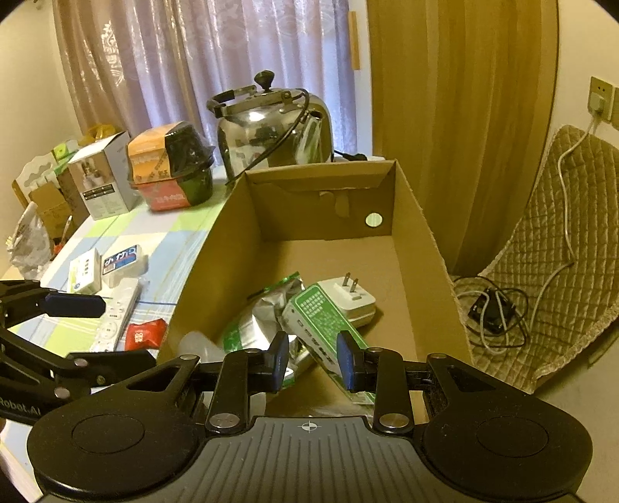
Which sits in front relative to the camera, the spot at <260, 362> or the spot at <489, 324>? It's the spot at <260, 362>.
The spot at <553, 261> is it farther from camera than the spot at <94, 130>? True or false? False
Which of the two, the spot at <375, 54> or the spot at <283, 101>, is further from the camera? Farther: the spot at <375, 54>
Estimate depth: the spot at <512, 173>. A rough figure will do. About 63 centimeters from the camera.
Report the point-to-point distance between the spot at <94, 130> and the spot at <260, 362>. A rough figure will do. Estimated: 207 centimeters.
